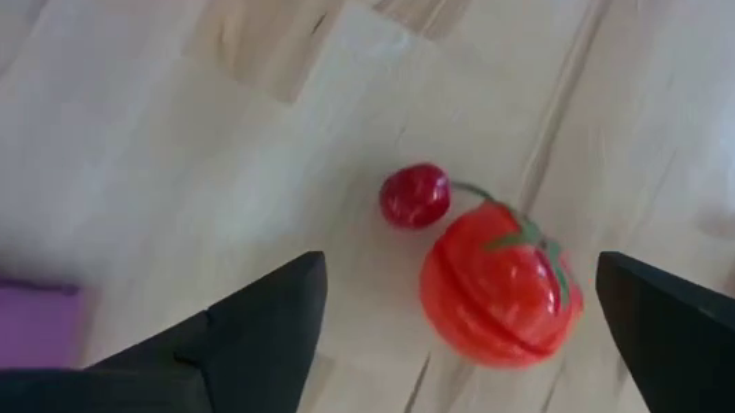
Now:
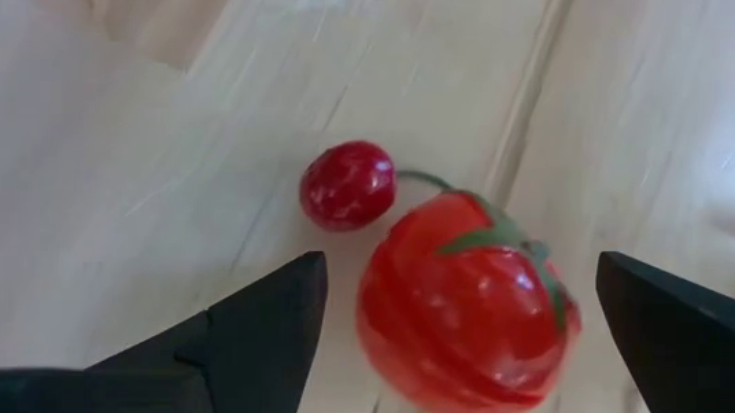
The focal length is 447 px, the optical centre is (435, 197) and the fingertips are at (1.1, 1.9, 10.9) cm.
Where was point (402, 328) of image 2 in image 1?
[453, 299]
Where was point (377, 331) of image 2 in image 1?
[435, 300]
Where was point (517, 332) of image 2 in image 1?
[536, 306]
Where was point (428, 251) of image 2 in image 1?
[473, 247]
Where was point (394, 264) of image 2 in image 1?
[447, 254]
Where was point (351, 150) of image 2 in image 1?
[418, 171]
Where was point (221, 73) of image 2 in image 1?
[317, 104]
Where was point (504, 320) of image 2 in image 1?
[527, 298]
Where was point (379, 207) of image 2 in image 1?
[437, 213]
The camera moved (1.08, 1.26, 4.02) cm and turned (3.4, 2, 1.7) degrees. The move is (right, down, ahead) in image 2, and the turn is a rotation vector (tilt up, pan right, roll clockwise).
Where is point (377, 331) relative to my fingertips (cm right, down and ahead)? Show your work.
Same point in image 1: (435, 300)
Lens distortion: small
With the camera's turn undone = (435, 300) rotated by (-3.4, -2, -1.7) degrees = (423, 329)
Shift in x = 423 - 377 = 46 px
Pixels from centre = 423 - 435 = -12 px
Depth = (focal length * move right - pixels from centre * move ahead) / shift = (447 * 1.08 - (-12) * 4.02) / 46 = (482.76 - (-48.24)) / 46 = 531 / 46 = 11.5 cm
Right of the camera = (x - centre x) * depth / focal length = (377 - 435) * 11.5 / 447 = -1.5 cm
Down from the camera = (y - centre y) * depth / focal length = (331 - 197) * 11.5 / 447 = 3.4 cm
Offset = (right, down, depth) - fingertips = (-1.5, 3.4, 11.5) - (1.1, 1.9, 10.9) = (-2.6, 1.5, 0.6) cm
Between the fingers? maybe
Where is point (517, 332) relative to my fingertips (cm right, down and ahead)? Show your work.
Same point in image 1: (536, 306)
Lens distortion: small
With the camera's turn undone = (536, 306) rotated by (-3.4, -2, -1.7) degrees = (525, 331)
Shift in x = 525 - 517 = 8 px, too small to triangulate
Depth by eye: about 10.5 cm
Right of the camera = (x - centre x) * depth / focal length = (517 - 435) * 10.5 / 447 = 1.9 cm
Down from the camera = (y - centre y) * depth / focal length = (332 - 197) * 10.5 / 447 = 3.2 cm
Offset = (right, down, depth) - fingertips = (1.9, 3.2, 10.5) - (1.1, 1.9, 10.9) = (0.8, 1.3, -0.4) cm
Between the fingers? maybe
